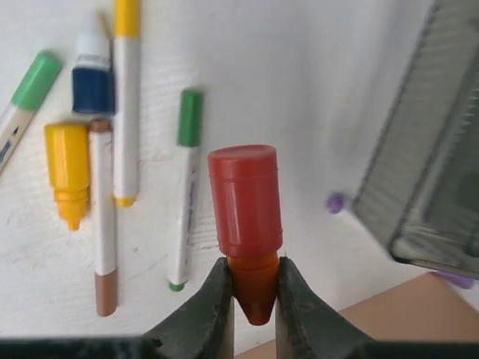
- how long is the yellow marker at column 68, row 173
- 61 mm.
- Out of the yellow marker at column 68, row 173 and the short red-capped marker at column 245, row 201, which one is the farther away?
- The yellow marker.
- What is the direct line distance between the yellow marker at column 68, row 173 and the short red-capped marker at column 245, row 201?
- 146 mm.
